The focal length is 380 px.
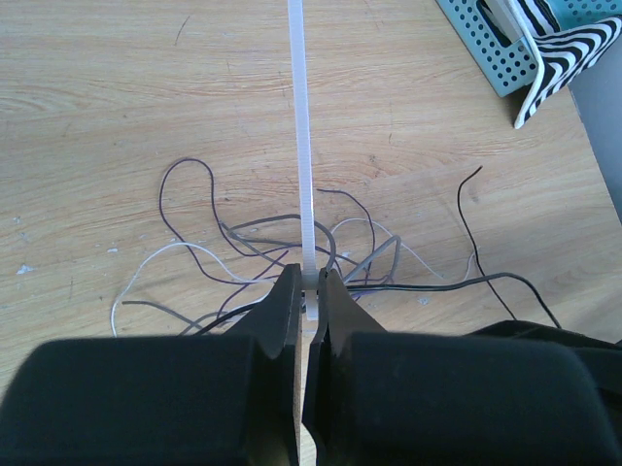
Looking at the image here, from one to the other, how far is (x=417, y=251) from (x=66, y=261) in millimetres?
370

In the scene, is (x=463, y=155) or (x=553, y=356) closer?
(x=553, y=356)

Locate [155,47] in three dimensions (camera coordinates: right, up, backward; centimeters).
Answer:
(-16.3, 19.5, -39.3)

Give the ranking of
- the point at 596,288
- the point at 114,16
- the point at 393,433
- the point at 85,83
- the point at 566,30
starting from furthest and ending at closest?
the point at 566,30
the point at 596,288
the point at 114,16
the point at 85,83
the point at 393,433

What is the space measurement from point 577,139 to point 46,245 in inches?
30.33

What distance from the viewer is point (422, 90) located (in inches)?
20.71

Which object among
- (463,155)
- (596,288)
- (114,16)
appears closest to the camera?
(114,16)

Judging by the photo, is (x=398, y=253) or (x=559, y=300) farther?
(x=559, y=300)

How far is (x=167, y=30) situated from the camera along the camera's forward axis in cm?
40.1

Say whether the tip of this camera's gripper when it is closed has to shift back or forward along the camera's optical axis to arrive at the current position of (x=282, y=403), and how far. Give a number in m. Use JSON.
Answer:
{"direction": "back", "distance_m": 0.094}

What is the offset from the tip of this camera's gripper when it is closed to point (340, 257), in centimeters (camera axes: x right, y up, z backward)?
(3.9, -0.9, -27.7)

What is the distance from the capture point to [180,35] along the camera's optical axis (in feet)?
1.332

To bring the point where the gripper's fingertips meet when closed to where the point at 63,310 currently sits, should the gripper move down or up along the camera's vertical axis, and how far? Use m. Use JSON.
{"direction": "down", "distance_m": 0.046}

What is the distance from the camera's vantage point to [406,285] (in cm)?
45.1

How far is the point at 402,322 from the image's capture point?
0.441 metres

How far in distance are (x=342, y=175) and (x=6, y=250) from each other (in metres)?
0.331

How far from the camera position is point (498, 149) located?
0.561 meters

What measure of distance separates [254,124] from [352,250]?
17.8 centimetres

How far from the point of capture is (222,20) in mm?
428

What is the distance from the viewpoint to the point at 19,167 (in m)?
0.325

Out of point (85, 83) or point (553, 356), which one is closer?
point (553, 356)

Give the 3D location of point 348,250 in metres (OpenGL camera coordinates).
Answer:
(0.042, -0.019, -0.432)

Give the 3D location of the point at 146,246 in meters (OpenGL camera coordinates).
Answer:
(-0.153, -0.011, -0.352)

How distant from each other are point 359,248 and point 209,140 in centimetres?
20.2

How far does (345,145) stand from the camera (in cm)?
45.9

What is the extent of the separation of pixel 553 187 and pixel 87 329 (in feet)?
2.130

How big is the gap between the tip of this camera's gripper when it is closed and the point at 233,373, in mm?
117
